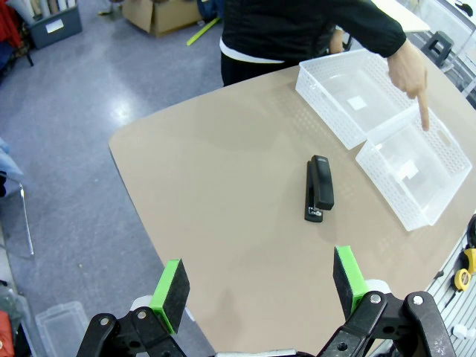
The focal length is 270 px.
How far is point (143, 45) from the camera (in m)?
1.94
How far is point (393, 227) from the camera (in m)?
0.47
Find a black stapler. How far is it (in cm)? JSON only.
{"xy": [320, 188], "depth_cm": 42.6}
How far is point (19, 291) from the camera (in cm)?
100.3
